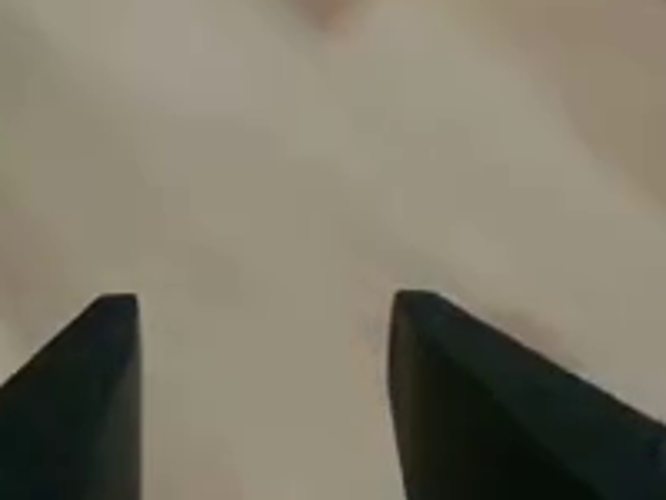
Query: How far back from the lens is the point at (601, 158)? No need to be exact. Don't use digits.
Result: Thirty centimetres
Query: What's the range from the camera to the point at (664, 435)? No need to be exact. Don't use digits.
Result: Eight centimetres
Query: What's the z-distance of the point at (597, 301) from the camera? No need to be exact. Don't use digits.
Result: Thirty centimetres
Query: Which one's further back, the point at (601, 451) or the point at (494, 105)?
Result: The point at (494, 105)
